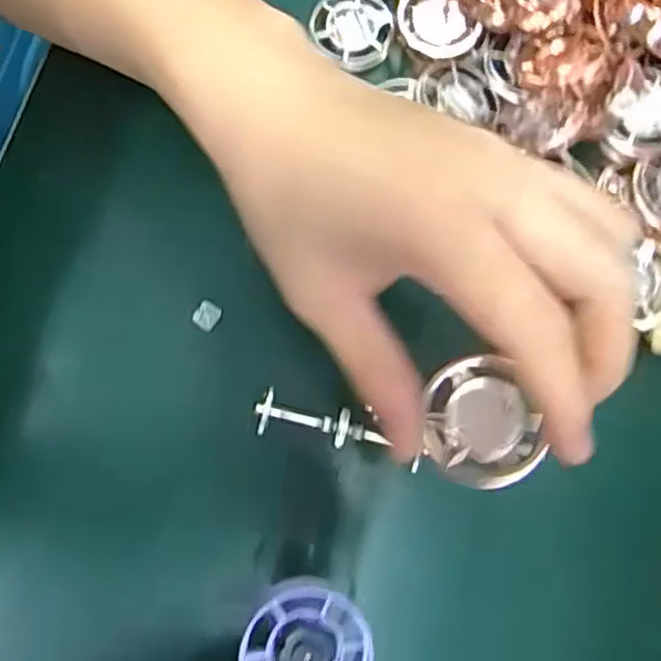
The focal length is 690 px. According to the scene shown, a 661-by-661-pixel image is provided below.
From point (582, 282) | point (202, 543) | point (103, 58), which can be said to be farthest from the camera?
point (202, 543)

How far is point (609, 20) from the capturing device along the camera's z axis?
313mm

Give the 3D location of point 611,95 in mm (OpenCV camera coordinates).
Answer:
(120, -101, 301)

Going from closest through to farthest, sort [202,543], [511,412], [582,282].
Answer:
[582,282], [511,412], [202,543]

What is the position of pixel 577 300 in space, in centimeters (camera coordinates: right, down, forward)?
(6.7, -0.8, 19.4)

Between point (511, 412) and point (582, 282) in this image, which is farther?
point (511, 412)

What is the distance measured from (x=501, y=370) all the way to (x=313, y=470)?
0.14 meters

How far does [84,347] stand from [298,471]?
0.12 m

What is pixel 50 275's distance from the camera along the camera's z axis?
326 millimetres

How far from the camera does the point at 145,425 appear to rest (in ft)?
1.11

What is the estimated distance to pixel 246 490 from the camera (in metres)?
0.33

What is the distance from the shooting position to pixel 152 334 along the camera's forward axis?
1.118ft

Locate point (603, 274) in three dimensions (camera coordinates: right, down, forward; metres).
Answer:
(0.073, -0.015, 0.190)

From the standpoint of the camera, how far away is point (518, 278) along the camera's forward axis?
0.595ft

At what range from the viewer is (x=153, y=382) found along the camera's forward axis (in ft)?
1.12

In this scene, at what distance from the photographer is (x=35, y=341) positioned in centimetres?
32.8

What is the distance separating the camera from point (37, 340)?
0.33 m

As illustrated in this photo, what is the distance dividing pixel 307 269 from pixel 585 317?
79mm

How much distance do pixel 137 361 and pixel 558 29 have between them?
250 mm

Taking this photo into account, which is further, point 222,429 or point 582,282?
point 222,429

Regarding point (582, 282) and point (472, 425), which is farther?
point (472, 425)

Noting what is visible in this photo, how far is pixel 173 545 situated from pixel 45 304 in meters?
0.13

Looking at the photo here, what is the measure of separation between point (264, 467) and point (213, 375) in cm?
5.1
